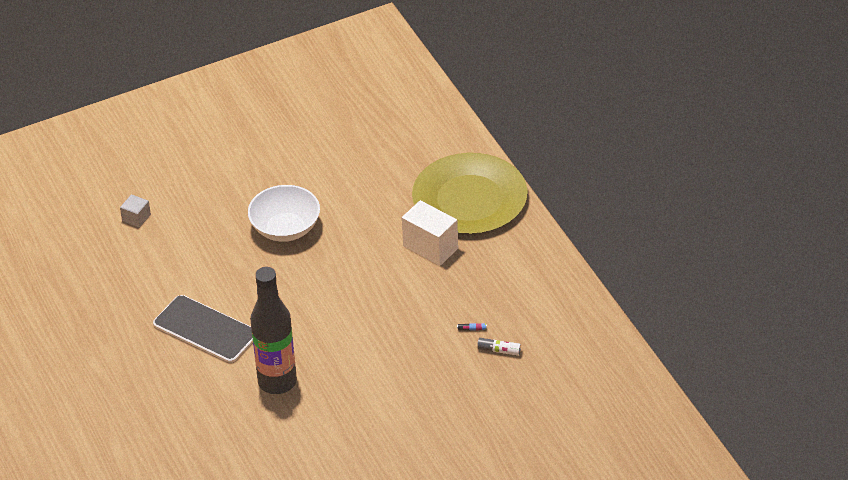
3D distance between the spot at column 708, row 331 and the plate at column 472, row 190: 0.84 m
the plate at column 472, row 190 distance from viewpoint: 4.30 m
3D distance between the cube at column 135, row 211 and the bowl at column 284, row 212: 0.24 m
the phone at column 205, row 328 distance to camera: 4.10 m
